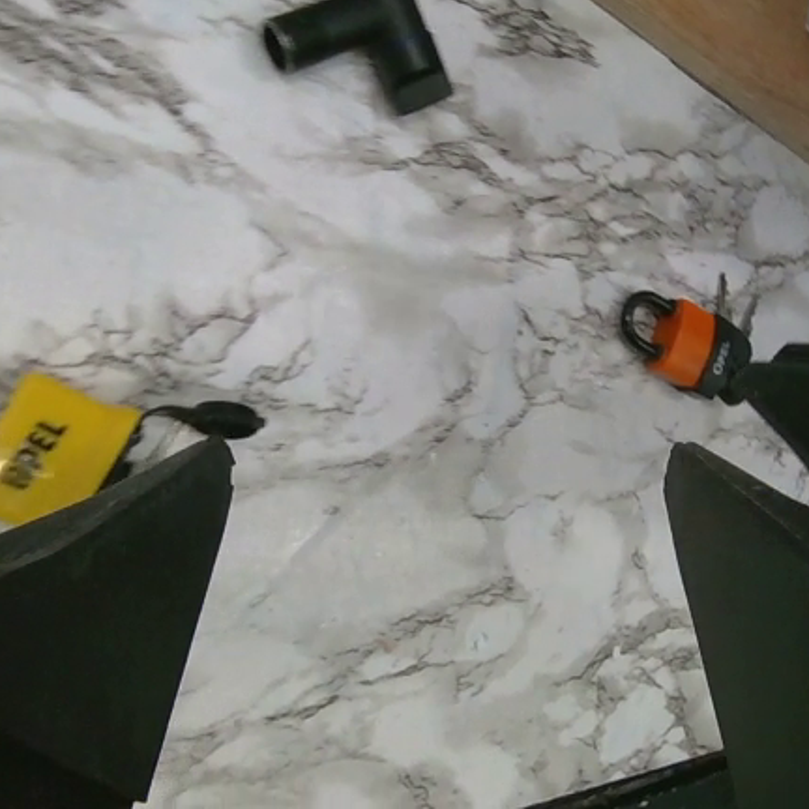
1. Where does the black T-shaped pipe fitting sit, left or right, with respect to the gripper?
left
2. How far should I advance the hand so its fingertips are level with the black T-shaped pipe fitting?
roughly 19.9 cm
